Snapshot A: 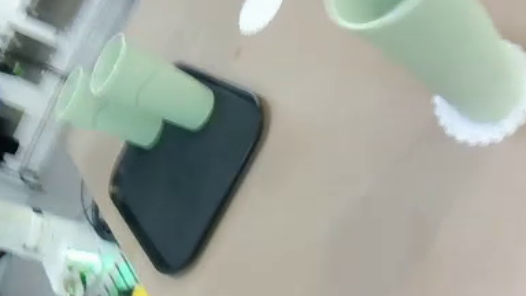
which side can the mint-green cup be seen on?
left
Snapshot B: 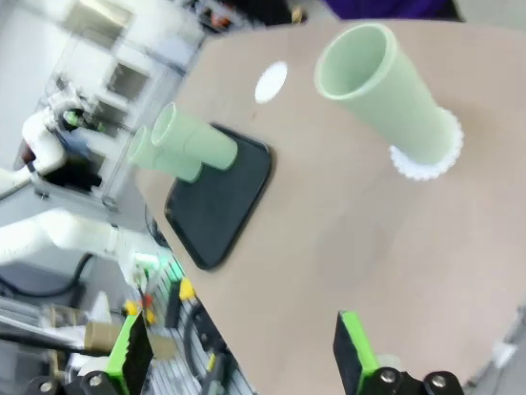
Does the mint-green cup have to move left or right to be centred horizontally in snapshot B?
right
